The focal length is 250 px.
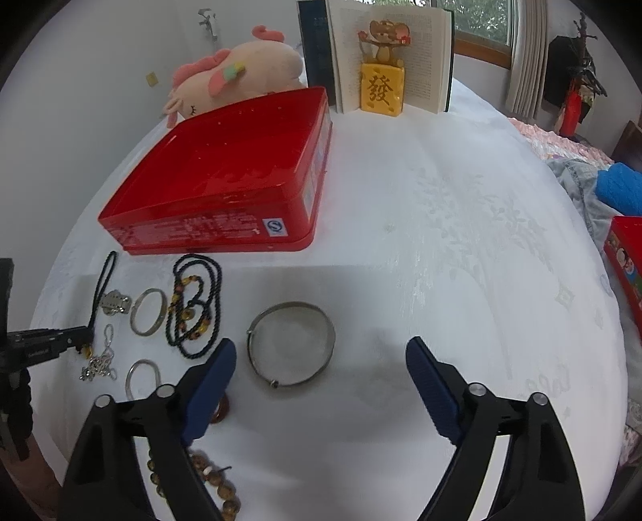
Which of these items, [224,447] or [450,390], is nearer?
[450,390]

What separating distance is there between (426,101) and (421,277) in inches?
13.94

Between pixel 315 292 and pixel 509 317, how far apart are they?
14.9cm

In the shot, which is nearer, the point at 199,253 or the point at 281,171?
the point at 199,253

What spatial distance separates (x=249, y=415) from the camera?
0.14m

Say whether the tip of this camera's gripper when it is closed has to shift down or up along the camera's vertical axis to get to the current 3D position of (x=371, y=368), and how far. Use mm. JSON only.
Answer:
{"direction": "down", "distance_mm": 23}

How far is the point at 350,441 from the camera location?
12.0 centimetres

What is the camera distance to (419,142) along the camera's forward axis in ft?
0.89

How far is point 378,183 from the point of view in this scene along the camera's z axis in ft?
0.76

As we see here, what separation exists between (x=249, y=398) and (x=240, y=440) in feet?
0.10

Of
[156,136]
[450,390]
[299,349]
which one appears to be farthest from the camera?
[156,136]

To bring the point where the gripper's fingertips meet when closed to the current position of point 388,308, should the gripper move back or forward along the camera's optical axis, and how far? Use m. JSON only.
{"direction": "forward", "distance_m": 0.033}

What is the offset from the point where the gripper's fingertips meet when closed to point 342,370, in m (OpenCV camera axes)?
(0.013, 0.025, 0.016)

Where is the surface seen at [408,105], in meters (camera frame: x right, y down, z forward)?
(0.160, -0.306, 0.351)

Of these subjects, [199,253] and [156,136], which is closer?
[199,253]

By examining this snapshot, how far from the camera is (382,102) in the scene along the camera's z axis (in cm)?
31.9

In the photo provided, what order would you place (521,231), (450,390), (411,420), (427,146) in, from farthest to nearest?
(427,146), (521,231), (411,420), (450,390)

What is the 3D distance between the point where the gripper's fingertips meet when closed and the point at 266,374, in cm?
5.2

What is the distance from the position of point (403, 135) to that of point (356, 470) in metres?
0.36

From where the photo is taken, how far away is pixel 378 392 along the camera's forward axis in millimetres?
134

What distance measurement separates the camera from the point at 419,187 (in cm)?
22.2

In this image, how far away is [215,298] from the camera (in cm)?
18.6

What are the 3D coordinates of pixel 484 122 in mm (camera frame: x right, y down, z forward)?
(290, -267, 300)

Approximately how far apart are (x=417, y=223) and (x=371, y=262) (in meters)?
0.06

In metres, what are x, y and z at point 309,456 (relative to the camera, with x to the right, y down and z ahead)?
(-0.006, 0.110, 0.118)

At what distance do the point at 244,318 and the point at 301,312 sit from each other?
0.04 meters

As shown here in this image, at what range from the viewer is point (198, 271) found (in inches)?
8.17
